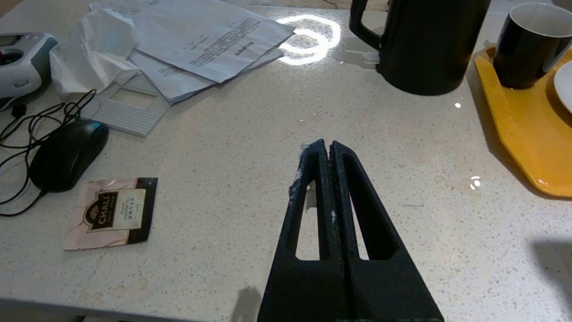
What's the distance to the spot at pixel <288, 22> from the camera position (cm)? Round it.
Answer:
67
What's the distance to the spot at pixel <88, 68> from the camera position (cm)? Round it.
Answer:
55
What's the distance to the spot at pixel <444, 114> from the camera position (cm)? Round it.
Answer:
49
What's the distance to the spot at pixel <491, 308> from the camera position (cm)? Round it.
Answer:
33
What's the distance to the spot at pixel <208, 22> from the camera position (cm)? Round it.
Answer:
67
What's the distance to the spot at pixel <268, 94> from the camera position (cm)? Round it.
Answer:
54
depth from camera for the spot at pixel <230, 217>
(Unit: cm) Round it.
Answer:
40
